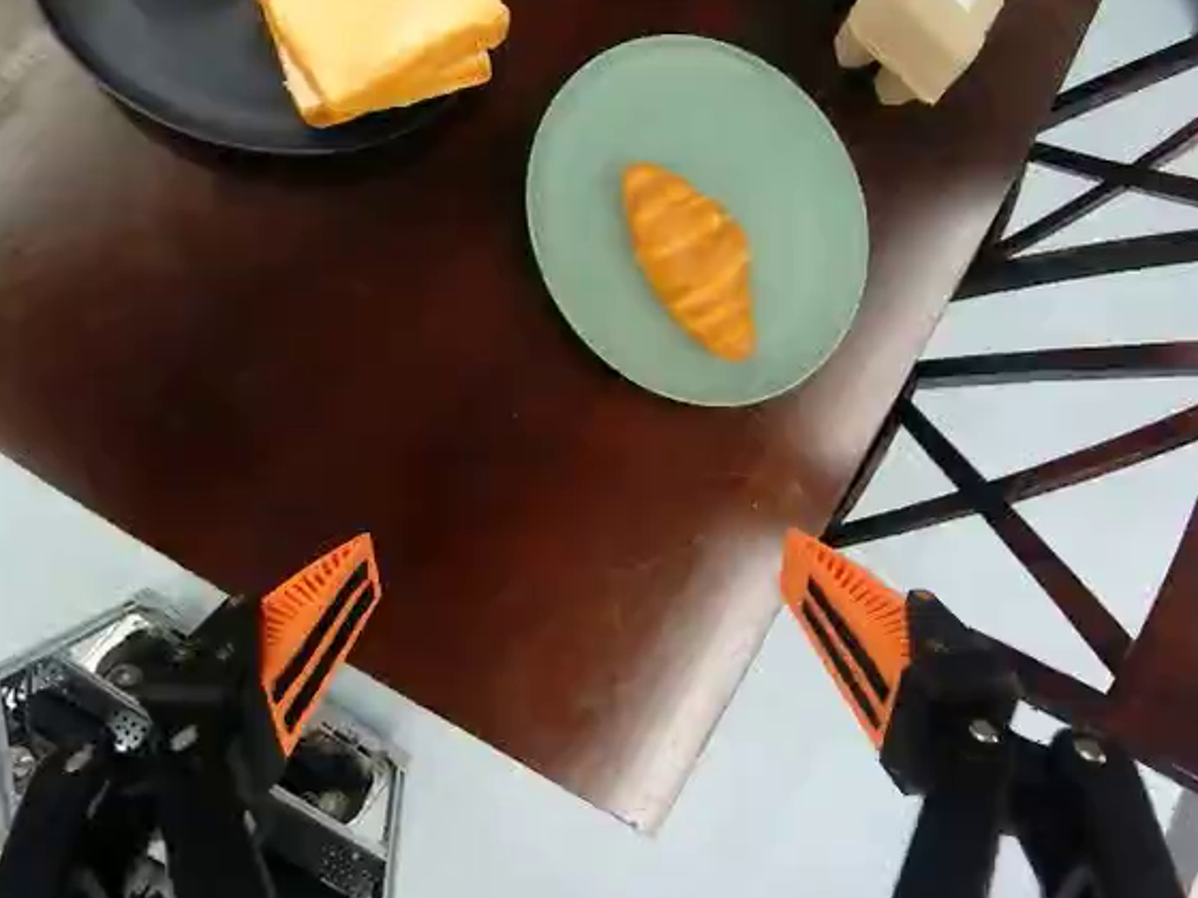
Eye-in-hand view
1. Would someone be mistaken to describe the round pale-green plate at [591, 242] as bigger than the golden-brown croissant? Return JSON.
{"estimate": "no"}
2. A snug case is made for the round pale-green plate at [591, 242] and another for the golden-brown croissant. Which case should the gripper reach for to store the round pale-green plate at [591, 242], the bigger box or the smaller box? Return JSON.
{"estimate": "the bigger box"}
